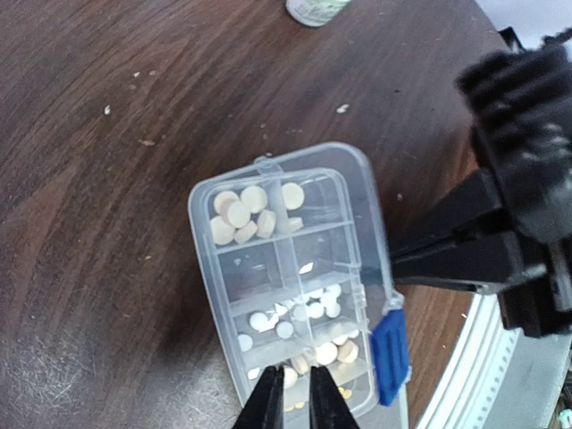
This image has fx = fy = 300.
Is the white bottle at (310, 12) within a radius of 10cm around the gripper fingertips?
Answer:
No
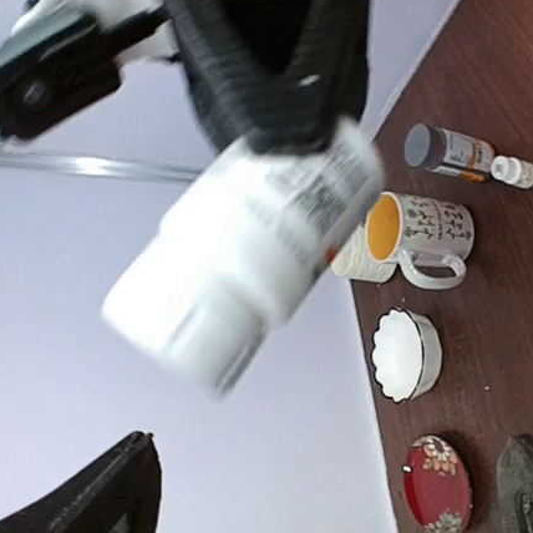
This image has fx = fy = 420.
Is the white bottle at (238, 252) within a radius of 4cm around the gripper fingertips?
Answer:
No
